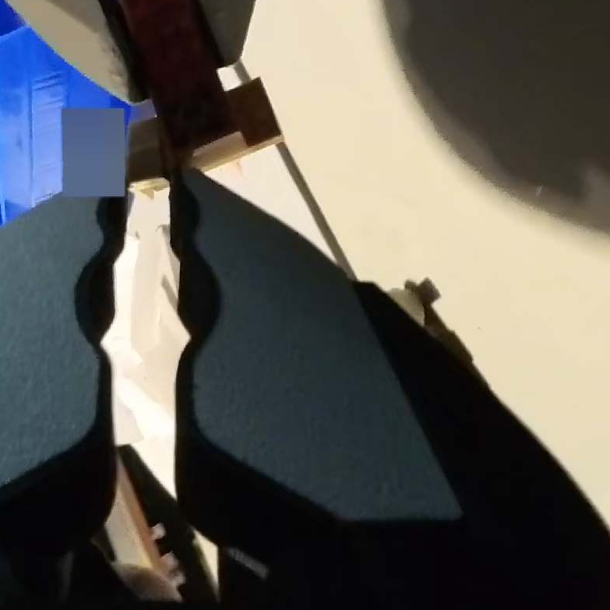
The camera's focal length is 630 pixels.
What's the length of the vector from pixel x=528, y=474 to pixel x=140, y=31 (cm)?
Approximately 11.3cm.
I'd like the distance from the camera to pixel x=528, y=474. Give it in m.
Around 0.078m.
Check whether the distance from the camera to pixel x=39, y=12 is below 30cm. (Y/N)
Y.
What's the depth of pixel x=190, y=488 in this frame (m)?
Around 0.074m.
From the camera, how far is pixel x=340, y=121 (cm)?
Depth: 24.9cm.
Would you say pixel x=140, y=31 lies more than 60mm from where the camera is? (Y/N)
Y.
